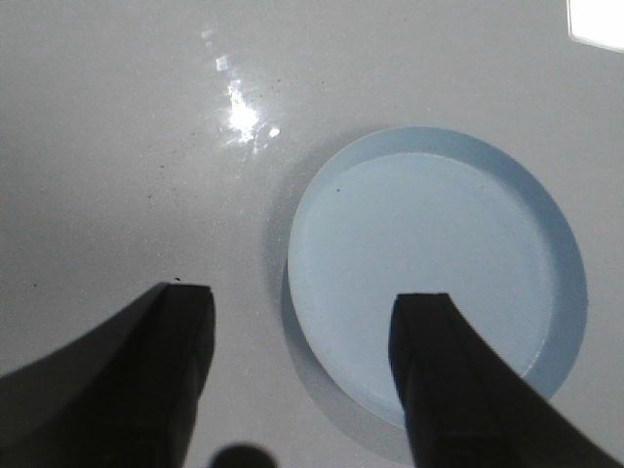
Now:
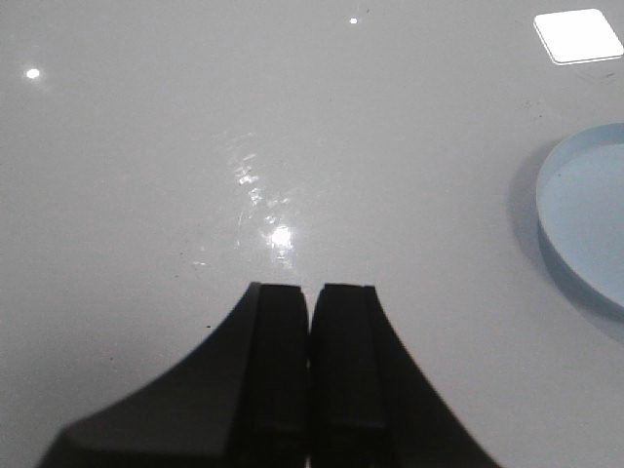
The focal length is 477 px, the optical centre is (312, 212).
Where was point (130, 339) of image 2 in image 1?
[68, 264]
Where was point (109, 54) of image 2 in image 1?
out of view
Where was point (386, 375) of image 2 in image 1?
on the gripper
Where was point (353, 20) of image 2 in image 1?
out of view
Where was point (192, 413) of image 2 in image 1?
on the gripper
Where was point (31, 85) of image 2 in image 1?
out of view
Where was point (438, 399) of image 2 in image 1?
on the gripper
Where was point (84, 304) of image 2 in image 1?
[13, 195]
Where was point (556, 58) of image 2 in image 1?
out of view
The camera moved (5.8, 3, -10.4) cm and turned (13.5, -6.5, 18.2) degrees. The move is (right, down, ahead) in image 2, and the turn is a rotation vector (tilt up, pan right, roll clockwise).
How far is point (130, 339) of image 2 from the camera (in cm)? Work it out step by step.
In image 1: (68, 264)
Lens distortion: small
With the camera's turn undone = (68, 264) rotated by (-13.5, 6.5, -18.2) degrees = (164, 445)
Parallax in y = 445 − 339 = 106 px
Pixels from centre = 445 − 212 = 233 px
Depth = (focal length × move down − pixels from centre × move ahead) ÷ parallax = (477 × 3 − 233 × (-10.4)) ÷ 106 = (1431 − (-2423.2)) ÷ 106 = 3854.2 ÷ 106 = 36.4 cm
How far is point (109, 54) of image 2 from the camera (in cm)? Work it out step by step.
In image 1: out of view, so can't triangulate
Depth ≈ 54.5 cm
